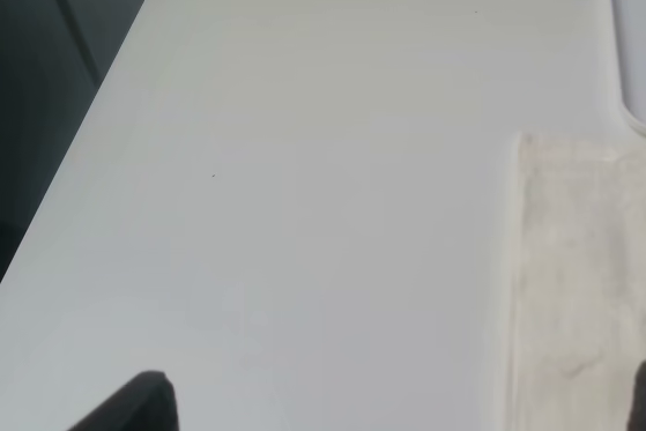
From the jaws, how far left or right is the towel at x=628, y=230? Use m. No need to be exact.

0.17 meters right.

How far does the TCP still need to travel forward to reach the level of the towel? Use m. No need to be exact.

0.33 meters.

